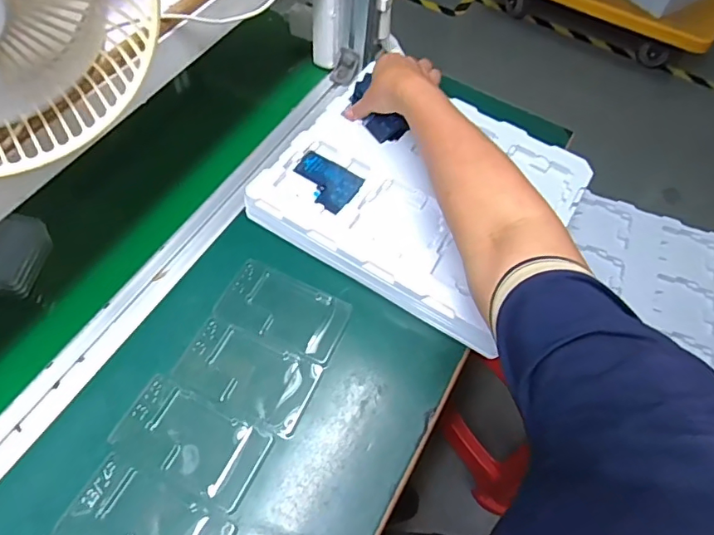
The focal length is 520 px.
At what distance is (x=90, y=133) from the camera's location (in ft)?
1.097

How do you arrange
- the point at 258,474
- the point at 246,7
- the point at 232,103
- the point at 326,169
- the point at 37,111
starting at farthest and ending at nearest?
the point at 232,103 > the point at 326,169 > the point at 246,7 > the point at 258,474 > the point at 37,111

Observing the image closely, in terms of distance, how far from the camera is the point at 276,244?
1.886 feet

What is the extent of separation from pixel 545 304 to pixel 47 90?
1.162ft

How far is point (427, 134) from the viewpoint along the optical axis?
49.8 cm

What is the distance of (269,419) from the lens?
0.478m

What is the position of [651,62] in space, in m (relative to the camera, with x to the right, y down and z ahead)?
(1.128, -0.784, 1.974)

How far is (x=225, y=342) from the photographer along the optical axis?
1.665 ft

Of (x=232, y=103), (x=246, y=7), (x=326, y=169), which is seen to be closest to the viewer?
(x=246, y=7)

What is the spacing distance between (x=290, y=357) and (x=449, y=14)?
2021 millimetres

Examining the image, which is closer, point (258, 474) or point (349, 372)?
point (258, 474)

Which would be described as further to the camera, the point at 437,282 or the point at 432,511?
the point at 432,511

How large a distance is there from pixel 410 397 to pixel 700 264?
0.578 m

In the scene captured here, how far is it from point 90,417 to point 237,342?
0.470ft

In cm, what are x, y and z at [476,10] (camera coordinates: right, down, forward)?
(49.6, -107.0, 214.5)

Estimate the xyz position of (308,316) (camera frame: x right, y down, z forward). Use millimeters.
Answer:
(-50, 50, 535)

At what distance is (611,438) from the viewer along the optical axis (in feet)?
0.802

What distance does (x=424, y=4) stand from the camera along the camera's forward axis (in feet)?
6.923

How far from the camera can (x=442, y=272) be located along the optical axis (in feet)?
1.746

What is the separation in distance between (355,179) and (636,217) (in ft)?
1.688

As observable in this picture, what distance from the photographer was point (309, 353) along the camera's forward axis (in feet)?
1.677

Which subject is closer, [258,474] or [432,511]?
[258,474]

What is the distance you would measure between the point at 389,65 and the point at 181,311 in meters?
0.347
